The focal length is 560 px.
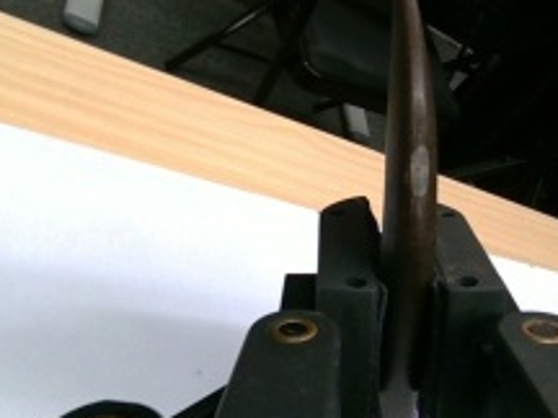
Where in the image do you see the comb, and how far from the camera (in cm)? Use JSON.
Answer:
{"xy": [406, 158], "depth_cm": 8.5}

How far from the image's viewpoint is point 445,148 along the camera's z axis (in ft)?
5.009

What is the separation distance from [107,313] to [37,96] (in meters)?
0.137

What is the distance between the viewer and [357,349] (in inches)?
3.20

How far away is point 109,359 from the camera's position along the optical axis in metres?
0.227

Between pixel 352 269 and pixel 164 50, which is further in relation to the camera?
pixel 164 50

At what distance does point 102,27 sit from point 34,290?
1.210 metres

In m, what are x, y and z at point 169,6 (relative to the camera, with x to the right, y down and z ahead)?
(-0.269, -0.509, 1.497)

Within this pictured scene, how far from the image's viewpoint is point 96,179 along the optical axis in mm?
276

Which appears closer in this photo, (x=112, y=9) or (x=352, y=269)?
(x=352, y=269)

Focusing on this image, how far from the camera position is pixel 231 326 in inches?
10.39

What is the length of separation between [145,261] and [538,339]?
0.704 ft

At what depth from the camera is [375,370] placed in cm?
8.3

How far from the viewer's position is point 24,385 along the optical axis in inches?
8.15

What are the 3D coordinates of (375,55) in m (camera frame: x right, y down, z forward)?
(0.176, -0.273, 1.008)

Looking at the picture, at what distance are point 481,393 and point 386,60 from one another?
0.994m

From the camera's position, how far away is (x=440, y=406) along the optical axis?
0.268 ft

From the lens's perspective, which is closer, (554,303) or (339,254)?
(339,254)
